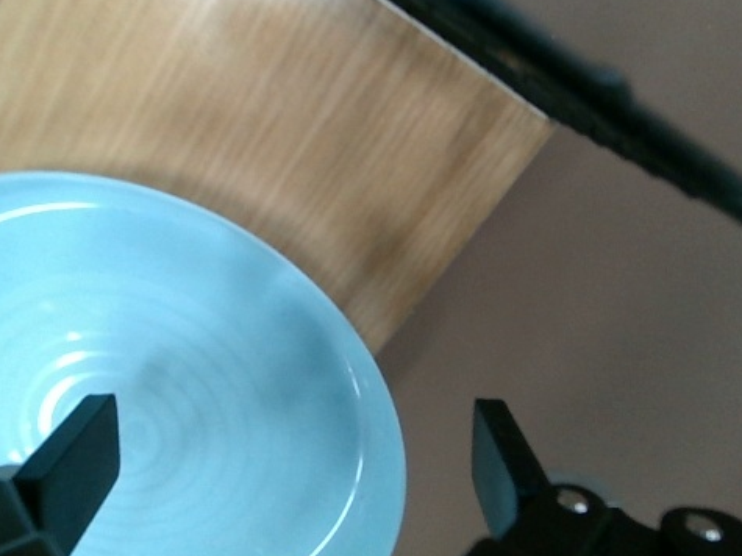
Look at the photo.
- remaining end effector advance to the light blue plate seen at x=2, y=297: 0.6 in
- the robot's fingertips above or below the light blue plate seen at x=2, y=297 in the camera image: Below
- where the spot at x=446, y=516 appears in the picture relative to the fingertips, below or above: Below
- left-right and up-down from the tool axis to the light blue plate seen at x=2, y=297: Left by 3.5 in and up by 1.1 in
